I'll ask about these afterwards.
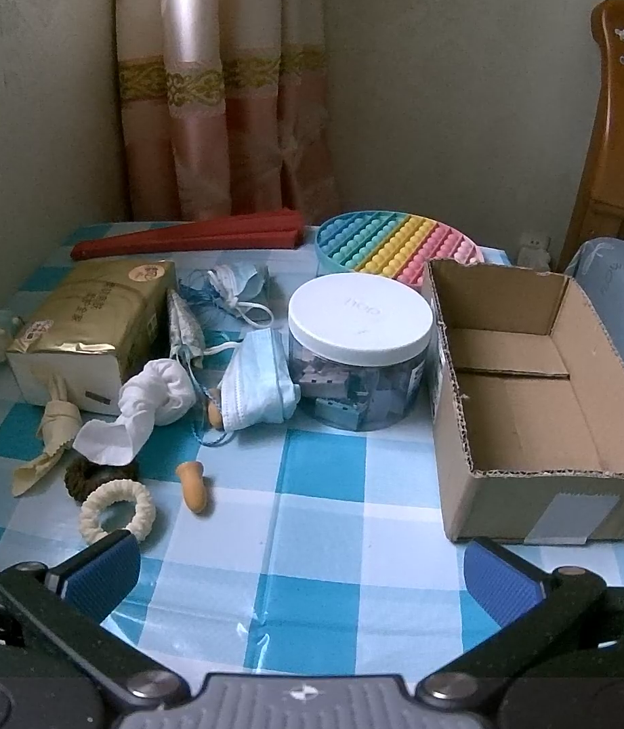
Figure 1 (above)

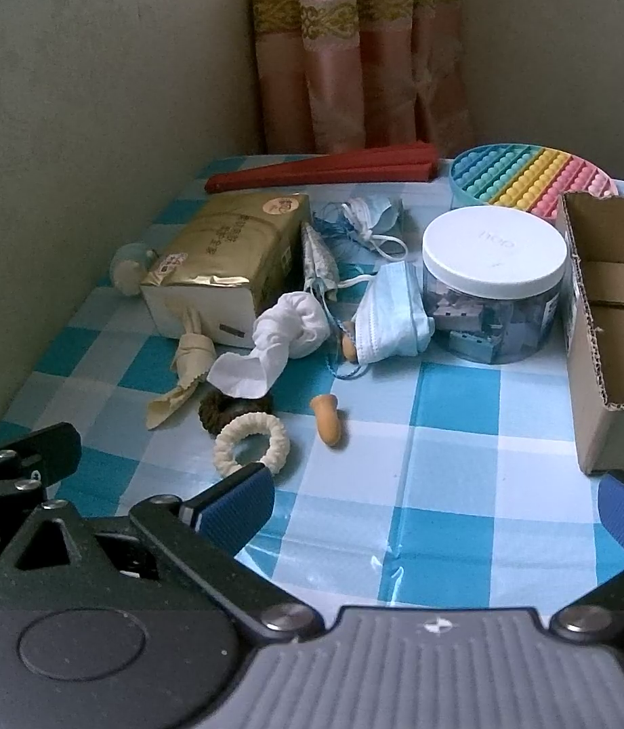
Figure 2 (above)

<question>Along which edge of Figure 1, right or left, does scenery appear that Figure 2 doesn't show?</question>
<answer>right</answer>
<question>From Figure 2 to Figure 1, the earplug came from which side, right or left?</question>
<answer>right</answer>
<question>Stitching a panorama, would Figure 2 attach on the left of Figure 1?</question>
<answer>yes</answer>
